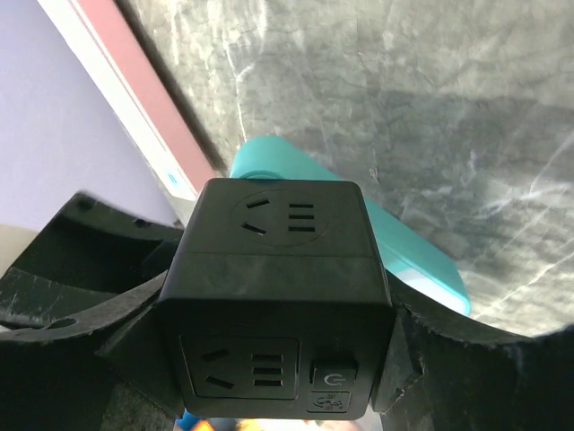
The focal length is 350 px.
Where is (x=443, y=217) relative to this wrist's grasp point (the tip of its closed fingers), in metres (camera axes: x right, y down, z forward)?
(0.084, -0.016, 0.036)

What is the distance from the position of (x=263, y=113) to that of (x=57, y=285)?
16.1 cm

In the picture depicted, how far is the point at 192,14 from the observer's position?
0.773 feet

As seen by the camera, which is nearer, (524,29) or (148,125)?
(524,29)

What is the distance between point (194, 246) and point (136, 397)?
3.9 cm

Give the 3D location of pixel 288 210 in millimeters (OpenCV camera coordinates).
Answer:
(-2, -1, 113)

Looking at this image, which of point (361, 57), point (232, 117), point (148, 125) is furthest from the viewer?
point (148, 125)

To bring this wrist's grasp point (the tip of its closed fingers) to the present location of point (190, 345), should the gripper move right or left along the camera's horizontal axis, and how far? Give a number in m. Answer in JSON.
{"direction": "left", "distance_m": 0.022}

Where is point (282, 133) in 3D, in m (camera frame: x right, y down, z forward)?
(-0.008, -0.056, 0.246)

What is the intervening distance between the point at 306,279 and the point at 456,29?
105 millimetres

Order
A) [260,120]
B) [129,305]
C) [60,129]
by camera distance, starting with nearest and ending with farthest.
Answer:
1. [129,305]
2. [260,120]
3. [60,129]

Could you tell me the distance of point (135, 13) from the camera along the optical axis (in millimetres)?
293

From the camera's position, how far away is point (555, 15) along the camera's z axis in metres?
0.103

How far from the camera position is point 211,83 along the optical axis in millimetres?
276

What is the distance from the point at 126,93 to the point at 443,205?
0.327 meters

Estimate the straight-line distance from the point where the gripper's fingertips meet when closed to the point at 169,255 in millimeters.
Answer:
78

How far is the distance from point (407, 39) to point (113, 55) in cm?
25.9

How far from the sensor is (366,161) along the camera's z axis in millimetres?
202

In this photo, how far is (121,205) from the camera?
2.188 ft

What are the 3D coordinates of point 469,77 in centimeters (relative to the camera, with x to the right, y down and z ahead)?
(6.6, -5.1, 13.1)

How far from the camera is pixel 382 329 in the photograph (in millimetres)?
89

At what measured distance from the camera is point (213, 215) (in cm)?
11.1

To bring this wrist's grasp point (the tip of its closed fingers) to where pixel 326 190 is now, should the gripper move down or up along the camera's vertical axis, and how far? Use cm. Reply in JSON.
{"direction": "up", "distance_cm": 2.6}

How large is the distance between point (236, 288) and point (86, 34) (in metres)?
0.357

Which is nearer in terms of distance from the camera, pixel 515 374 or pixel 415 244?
pixel 515 374

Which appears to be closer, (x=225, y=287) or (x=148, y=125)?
(x=225, y=287)

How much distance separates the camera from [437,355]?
60 mm
